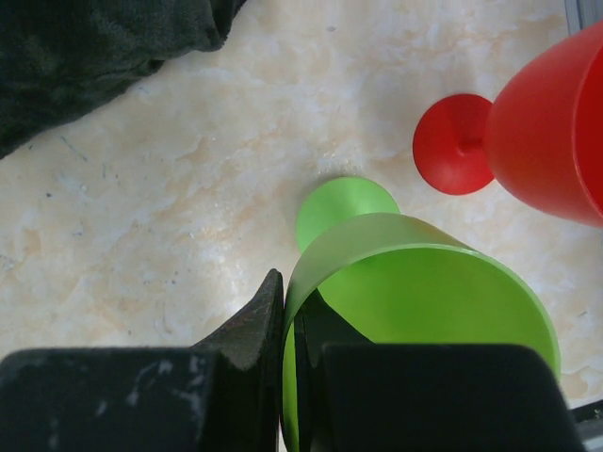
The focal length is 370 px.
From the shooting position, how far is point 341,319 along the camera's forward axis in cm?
9.5

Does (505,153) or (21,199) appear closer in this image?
(505,153)

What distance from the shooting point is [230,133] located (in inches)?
10.47

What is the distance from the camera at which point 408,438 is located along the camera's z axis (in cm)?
2.9

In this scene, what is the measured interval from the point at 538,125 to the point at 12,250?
334mm

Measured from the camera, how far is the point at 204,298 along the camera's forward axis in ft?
0.94

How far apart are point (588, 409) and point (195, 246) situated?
372 mm

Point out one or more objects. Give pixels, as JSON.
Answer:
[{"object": "green plastic wine glass", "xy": [415, 282]}]

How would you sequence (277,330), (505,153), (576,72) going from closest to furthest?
(277,330), (576,72), (505,153)

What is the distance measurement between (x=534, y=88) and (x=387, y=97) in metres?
0.14

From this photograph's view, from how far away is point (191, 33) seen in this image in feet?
0.65

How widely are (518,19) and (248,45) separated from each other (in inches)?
7.77

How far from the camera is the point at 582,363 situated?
1.037 ft

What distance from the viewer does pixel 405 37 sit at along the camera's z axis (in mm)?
263

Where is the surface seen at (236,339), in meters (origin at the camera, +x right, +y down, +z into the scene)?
(-0.014, 0.024, 0.081)

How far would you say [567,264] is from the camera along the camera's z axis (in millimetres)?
300

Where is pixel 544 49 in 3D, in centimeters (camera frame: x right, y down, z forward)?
(18.0, -13.3, 27.1)

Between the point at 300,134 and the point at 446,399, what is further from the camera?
the point at 300,134
